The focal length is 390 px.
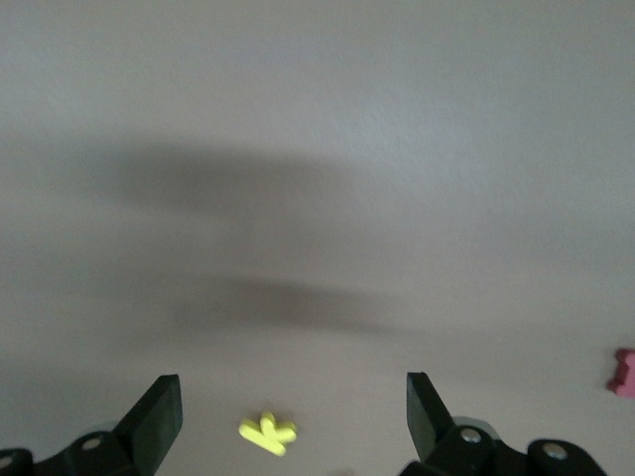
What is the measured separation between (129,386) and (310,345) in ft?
0.410

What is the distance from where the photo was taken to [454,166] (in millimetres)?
227

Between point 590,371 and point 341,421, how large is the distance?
17.3cm

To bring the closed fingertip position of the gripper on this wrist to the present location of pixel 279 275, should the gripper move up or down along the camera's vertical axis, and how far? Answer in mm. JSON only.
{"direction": "up", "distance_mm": 37}

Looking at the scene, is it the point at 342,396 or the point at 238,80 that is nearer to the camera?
the point at 238,80

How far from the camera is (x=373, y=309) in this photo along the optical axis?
0.810ft

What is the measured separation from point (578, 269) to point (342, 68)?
0.632ft

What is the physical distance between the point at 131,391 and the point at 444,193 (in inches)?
9.49

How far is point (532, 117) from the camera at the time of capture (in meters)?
0.221

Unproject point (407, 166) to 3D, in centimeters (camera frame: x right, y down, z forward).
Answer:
(5.2, -4.3, 22.6)

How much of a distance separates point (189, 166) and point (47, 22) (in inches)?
4.10

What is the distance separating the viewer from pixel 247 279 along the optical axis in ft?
0.789

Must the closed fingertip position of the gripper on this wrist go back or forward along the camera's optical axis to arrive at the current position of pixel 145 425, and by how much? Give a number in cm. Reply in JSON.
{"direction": "back", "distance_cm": 4.5}

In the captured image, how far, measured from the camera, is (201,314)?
24.5cm

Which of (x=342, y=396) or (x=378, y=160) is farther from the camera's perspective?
(x=342, y=396)

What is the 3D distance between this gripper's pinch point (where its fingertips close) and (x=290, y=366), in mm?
95

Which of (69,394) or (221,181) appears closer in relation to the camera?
(221,181)

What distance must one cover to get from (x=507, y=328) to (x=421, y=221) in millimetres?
95

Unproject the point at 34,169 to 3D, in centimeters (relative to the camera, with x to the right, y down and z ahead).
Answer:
(-16.7, -4.1, 22.3)

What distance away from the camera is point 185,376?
10.05 inches

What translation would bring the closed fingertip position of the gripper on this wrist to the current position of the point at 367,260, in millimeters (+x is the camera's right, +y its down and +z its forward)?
(41, -47, 75)

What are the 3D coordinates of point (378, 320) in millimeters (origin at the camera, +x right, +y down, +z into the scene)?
(38, 53, 249)

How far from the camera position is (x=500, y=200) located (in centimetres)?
23.2

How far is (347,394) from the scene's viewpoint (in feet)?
0.854

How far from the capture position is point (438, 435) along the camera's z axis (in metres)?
0.112
